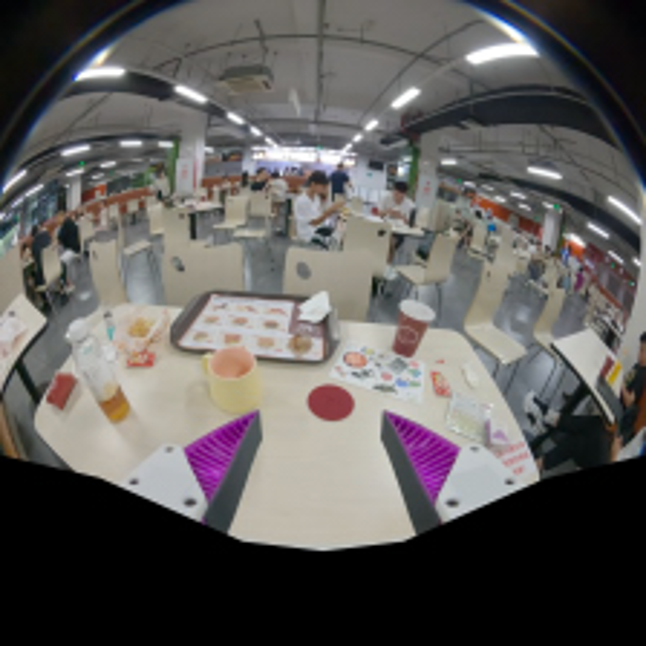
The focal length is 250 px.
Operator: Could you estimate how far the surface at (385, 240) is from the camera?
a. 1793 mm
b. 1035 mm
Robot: a
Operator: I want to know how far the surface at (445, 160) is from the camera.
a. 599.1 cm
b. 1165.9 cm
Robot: a
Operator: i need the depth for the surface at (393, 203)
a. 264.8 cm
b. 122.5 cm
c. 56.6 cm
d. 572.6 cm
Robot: a
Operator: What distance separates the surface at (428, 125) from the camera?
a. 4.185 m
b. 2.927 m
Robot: a
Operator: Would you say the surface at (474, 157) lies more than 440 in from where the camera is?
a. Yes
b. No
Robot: b
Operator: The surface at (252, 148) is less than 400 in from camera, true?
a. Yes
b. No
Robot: a
